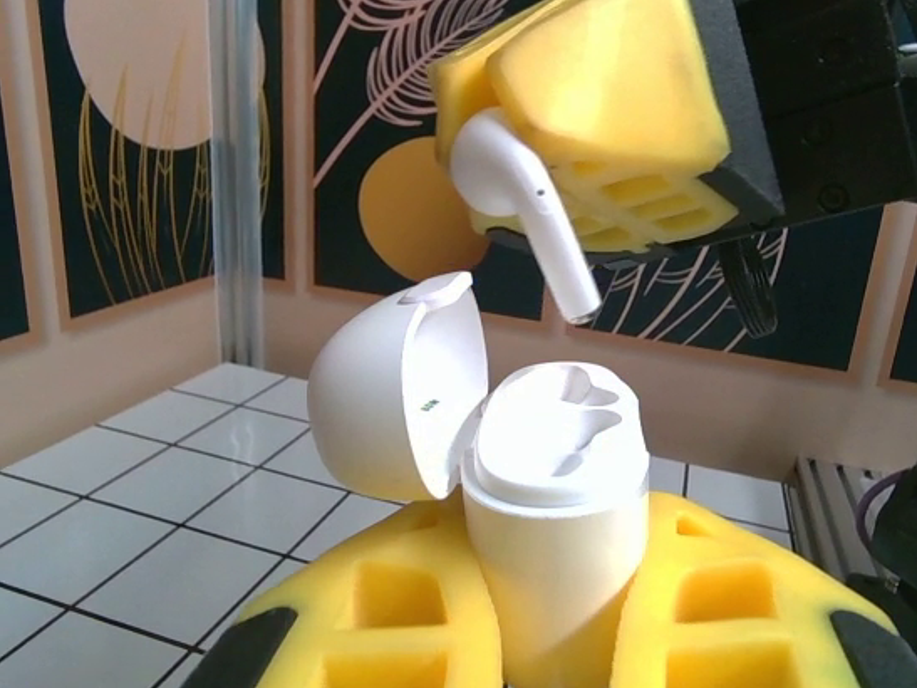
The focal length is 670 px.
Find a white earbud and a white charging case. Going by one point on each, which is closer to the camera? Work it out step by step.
White earbud: pixel (520, 202), depth ≈ 9.2 cm
White charging case: pixel (552, 534), depth ≈ 6.4 cm
Compare the depths: 6.4 < 9.2
Answer: white charging case
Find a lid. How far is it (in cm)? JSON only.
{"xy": [388, 388], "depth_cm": 6.7}
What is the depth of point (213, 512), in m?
0.564
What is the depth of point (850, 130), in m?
0.143
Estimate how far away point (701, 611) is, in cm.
7.0
